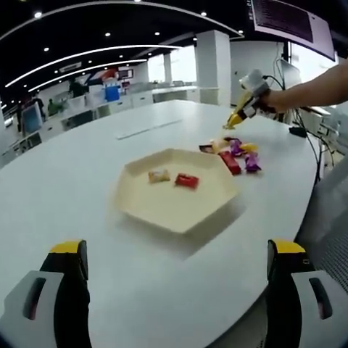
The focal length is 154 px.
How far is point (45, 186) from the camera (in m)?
0.315
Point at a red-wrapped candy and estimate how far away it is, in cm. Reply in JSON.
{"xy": [186, 181], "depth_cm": 27.6}
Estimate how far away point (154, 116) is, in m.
0.763
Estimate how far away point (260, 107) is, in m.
0.373
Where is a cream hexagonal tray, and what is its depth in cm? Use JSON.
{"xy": [155, 210], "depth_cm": 23.7}
